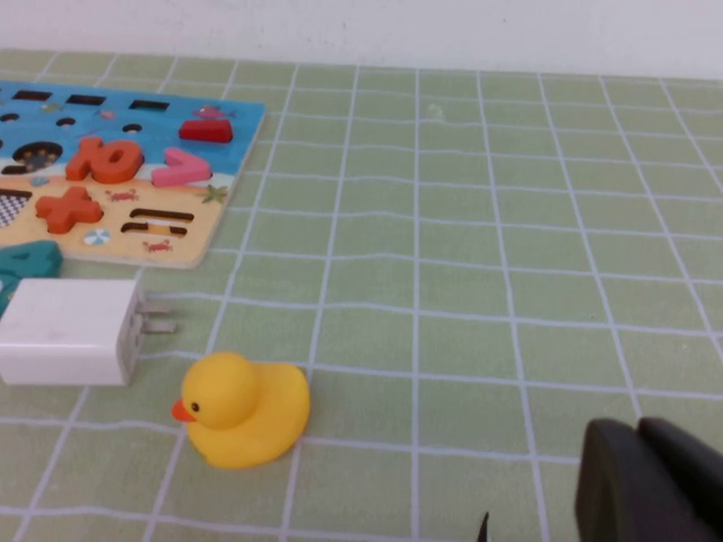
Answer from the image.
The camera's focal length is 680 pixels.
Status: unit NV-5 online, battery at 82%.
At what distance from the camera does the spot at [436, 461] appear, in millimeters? about 291 millimeters
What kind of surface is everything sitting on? Everything is on a flat green surface marked with a grid of pale lines.
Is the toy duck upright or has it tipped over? The duck is sitting upright.
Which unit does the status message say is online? The status message says unit NV-5 is online.
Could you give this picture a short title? Rubber duck beside a puzzle board
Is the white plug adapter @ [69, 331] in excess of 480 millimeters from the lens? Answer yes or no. no
